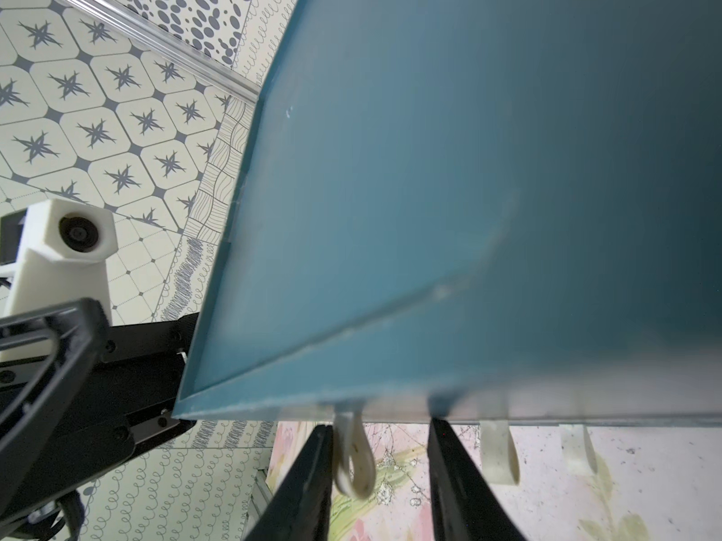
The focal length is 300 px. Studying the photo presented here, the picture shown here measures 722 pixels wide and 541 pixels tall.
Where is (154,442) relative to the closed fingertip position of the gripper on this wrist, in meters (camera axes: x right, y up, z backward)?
(-0.126, -0.045, -0.090)

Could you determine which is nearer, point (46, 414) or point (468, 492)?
point (468, 492)

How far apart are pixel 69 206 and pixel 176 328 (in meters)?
0.09

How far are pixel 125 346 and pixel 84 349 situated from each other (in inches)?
3.85

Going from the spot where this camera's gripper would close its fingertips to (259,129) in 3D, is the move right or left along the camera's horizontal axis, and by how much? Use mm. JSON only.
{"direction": "left", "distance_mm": 67}

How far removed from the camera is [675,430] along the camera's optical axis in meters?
0.16

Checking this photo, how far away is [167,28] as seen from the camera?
0.59 m

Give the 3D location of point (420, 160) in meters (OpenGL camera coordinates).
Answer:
(0.009, 0.015, -0.044)

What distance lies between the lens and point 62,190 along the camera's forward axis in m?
0.52

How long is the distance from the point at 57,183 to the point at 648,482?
78.1 centimetres

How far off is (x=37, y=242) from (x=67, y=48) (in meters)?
0.60

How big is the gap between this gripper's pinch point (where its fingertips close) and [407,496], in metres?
0.26

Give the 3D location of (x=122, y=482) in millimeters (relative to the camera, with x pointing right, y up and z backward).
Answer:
(-391, -326, -527)

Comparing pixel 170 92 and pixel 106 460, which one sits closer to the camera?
pixel 106 460

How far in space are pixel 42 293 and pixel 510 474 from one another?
0.24 meters

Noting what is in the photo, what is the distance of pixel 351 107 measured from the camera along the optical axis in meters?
0.07

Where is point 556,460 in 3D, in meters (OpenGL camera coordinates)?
(0.134, -0.121, -0.202)

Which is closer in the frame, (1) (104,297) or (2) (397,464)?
(1) (104,297)

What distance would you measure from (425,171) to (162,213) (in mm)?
672

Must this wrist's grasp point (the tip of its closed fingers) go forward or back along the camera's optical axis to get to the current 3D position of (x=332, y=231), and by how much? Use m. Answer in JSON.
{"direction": "back", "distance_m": 0.038}

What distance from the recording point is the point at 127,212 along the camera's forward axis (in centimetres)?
56.3

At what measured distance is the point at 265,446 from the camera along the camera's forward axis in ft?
2.13

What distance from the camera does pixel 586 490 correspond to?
18.4 cm

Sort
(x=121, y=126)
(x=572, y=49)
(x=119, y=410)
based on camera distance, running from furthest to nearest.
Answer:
(x=121, y=126)
(x=119, y=410)
(x=572, y=49)

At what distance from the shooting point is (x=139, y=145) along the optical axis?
58.2 centimetres

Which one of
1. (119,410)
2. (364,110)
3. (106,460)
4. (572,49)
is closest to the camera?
(572,49)

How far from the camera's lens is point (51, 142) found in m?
0.52
